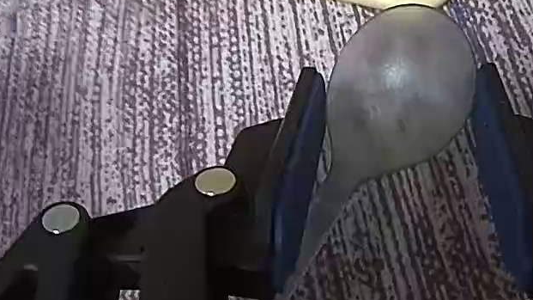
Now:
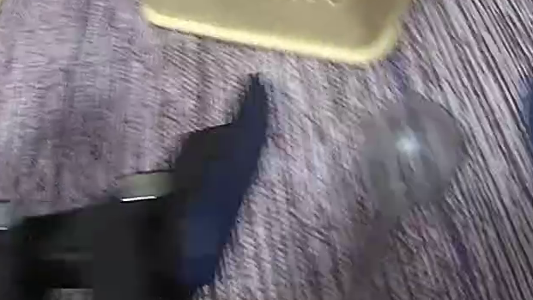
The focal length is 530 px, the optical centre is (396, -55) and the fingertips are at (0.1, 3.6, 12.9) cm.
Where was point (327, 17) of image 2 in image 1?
out of view
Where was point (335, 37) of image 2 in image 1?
out of view
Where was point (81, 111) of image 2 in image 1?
[26, 73]
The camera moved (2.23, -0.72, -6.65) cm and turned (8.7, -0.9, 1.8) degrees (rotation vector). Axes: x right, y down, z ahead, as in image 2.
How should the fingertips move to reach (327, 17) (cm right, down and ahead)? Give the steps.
In image 1: out of view, so can't triangulate
Estimated depth ≈ 20.1 cm
Right of the camera = (x − centre x) × depth / focal length = (327 − 396) × 20.1 / 530 = -2.6 cm
Down from the camera = (y − centre y) × depth / focal length = (17 − (-55)) × 20.1 / 530 = 2.7 cm
From the fingertips = (right, down, depth) − fingertips = (-2.6, 2.7, 20.1) − (0.1, 3.6, 12.9) = (-2.7, -0.9, 7.2) cm
Between the fingers? no
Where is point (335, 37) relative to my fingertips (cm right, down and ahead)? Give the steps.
In image 1: out of view, so can't triangulate
Estimated depth ≈ 20.9 cm
Right of the camera = (x − centre x) × depth / focal length = (335 − 396) × 20.9 / 530 = -2.4 cm
Down from the camera = (y − centre y) × depth / focal length = (37 − (-55)) × 20.9 / 530 = 3.6 cm
From the fingertips = (right, down, depth) − fingertips = (-2.4, 3.6, 20.9) − (0.1, 3.6, 12.9) = (-2.5, 0.0, 8.0) cm
Between the fingers? no
